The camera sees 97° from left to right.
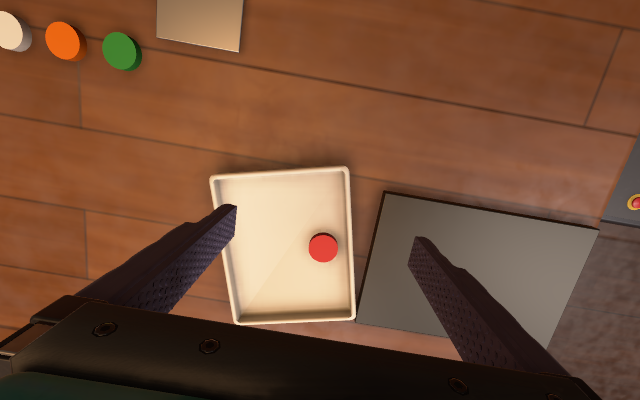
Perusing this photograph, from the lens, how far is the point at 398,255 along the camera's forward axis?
34.8cm

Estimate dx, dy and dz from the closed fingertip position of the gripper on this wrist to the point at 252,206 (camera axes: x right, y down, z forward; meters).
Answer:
(-0.085, -0.018, 0.138)

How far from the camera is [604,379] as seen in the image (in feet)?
4.244

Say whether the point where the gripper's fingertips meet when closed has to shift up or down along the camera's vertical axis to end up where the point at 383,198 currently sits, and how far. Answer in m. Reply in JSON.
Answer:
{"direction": "up", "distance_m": 0.028}

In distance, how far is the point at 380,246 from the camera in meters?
0.346

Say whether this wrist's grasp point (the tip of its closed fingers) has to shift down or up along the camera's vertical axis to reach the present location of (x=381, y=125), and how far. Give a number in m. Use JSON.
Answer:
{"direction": "up", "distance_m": 0.111}

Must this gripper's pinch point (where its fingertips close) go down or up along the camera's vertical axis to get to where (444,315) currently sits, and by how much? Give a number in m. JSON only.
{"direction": "down", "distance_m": 0.033}

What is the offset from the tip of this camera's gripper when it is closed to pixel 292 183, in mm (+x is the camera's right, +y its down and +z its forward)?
(-36, -46, 130)

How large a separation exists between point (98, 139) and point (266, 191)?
0.679ft

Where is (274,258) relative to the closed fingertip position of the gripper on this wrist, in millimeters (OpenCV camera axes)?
(-61, 49, 155)

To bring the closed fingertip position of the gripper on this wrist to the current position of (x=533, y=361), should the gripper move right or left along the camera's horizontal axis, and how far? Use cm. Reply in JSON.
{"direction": "right", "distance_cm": 6.8}

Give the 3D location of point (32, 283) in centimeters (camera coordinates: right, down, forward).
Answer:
(-39.1, 11.4, 38.6)

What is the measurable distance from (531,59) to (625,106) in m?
0.121

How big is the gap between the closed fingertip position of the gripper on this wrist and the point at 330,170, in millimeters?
124

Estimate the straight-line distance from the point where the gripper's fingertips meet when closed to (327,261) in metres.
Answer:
0.152

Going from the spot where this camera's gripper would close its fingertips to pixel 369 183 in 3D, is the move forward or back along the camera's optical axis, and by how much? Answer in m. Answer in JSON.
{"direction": "forward", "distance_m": 0.134}

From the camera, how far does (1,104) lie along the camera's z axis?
1.074 feet

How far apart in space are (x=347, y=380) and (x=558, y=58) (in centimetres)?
39.4

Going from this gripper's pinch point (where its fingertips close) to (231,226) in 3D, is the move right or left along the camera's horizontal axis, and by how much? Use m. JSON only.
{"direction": "left", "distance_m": 0.064}

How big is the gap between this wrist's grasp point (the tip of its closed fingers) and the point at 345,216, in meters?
0.139
